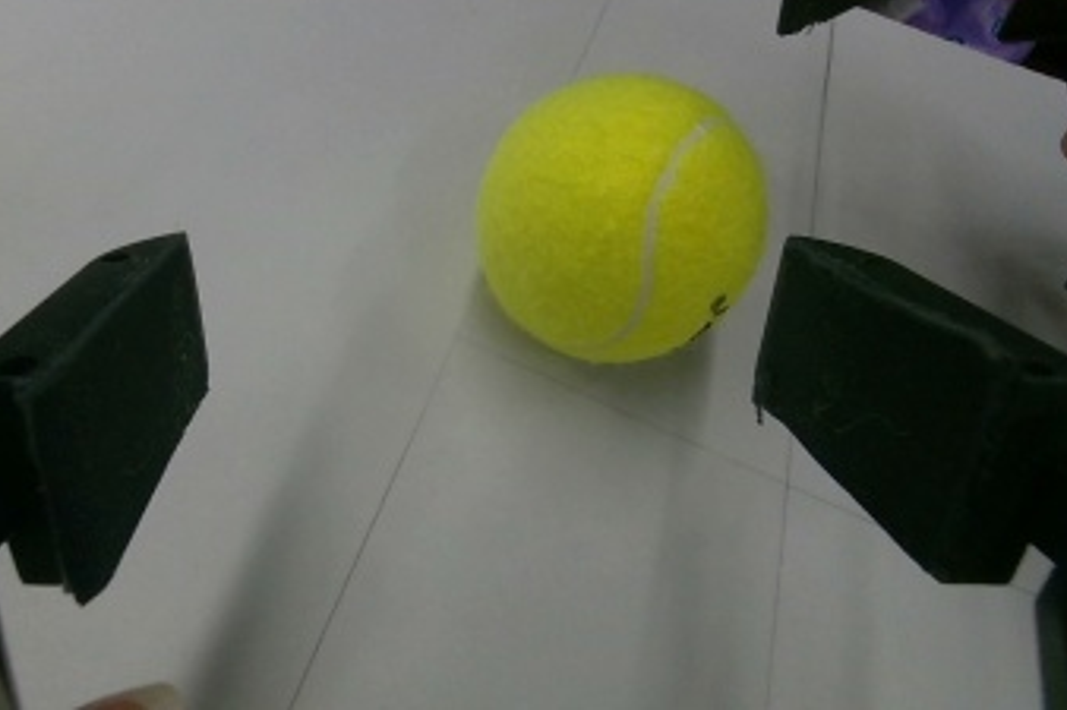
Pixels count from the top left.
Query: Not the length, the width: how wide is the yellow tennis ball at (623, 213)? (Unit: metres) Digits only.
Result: 0.062
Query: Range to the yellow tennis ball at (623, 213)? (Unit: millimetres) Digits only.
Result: 133
